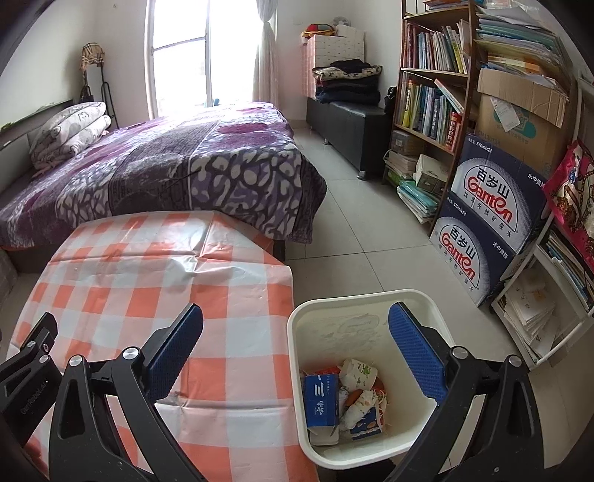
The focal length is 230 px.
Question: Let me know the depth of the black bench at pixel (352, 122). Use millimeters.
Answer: 1128 mm

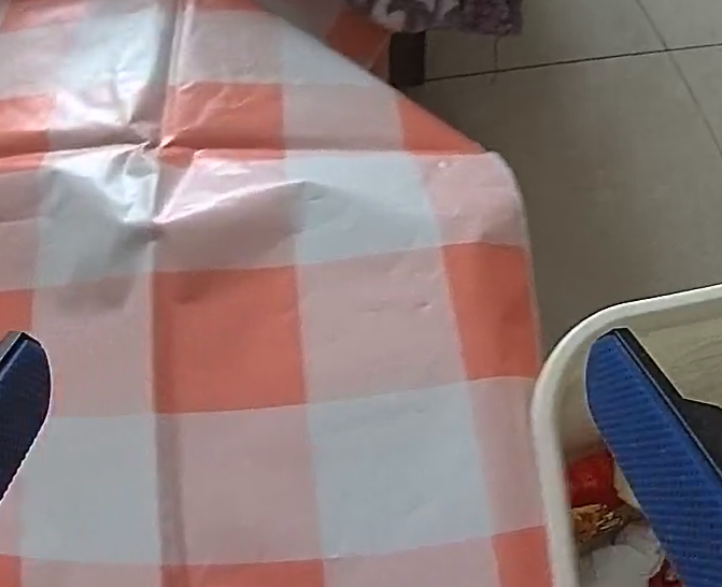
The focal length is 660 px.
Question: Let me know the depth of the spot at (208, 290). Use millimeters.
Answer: 251 mm

